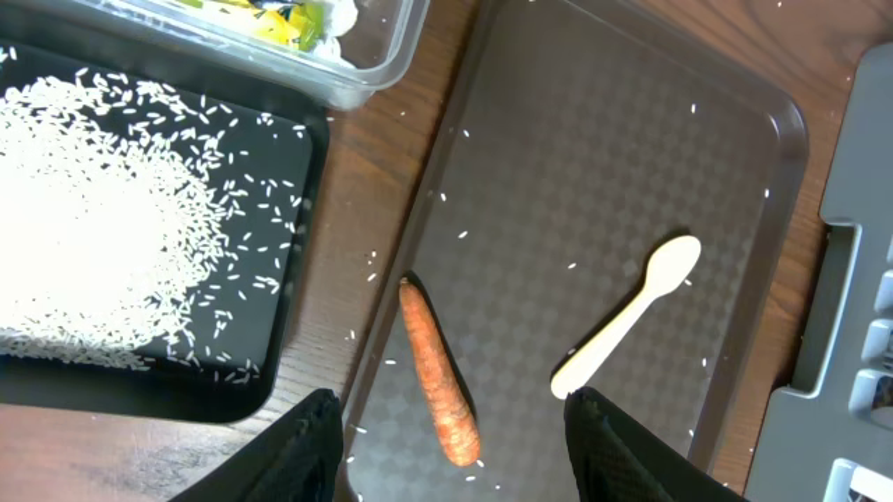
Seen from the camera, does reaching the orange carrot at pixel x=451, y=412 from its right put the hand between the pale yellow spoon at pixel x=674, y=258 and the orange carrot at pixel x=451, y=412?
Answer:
yes
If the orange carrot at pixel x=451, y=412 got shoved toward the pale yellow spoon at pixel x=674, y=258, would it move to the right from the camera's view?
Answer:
yes
